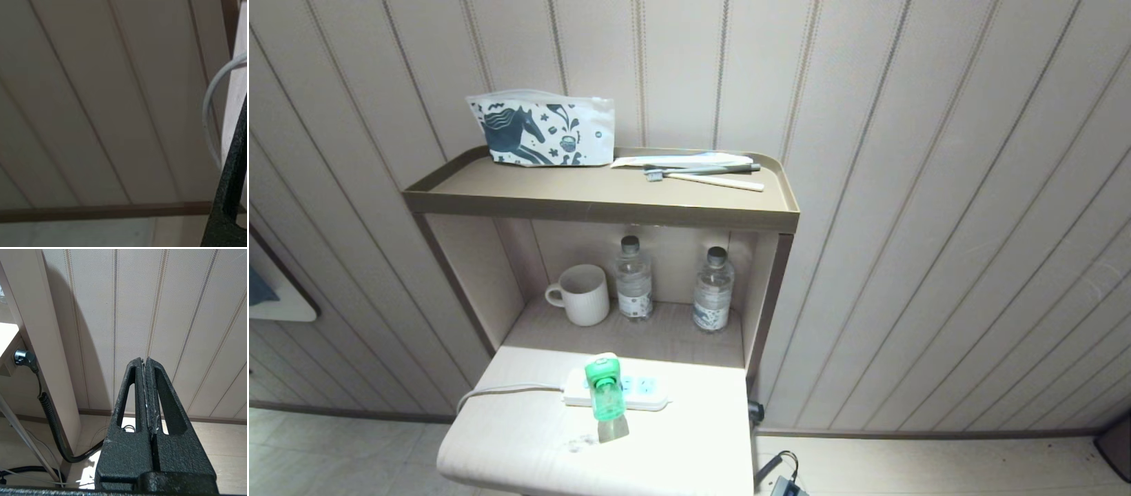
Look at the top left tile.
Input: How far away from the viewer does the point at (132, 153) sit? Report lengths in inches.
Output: 45.0 in
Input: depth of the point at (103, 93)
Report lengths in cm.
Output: 100.9 cm
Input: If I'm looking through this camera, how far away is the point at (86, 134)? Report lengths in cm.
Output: 112.1 cm
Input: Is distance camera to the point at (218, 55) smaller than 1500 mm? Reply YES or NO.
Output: YES
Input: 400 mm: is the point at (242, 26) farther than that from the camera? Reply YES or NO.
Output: YES
